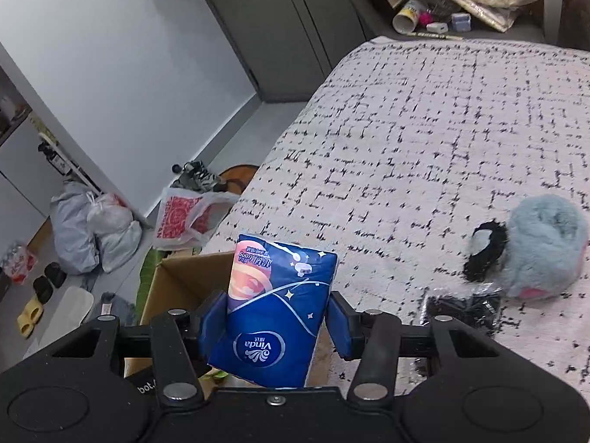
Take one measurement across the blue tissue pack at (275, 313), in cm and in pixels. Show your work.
Physical size ≈ 4.0 cm
Edges: (228, 302), (320, 324)
Size in the image = √((320 - 228)² + (324 - 302)²) = 95 px
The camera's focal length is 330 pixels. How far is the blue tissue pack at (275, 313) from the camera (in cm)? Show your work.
Depth = focal length · physical size / size in the image = 330 · 4.0 / 95 = 13.9 cm
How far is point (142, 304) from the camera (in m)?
1.088
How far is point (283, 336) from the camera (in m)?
0.127
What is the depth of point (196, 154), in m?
1.477
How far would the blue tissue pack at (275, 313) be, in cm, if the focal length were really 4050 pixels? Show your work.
Depth = focal length · physical size / size in the image = 4050 · 4.0 / 95 = 170.5 cm
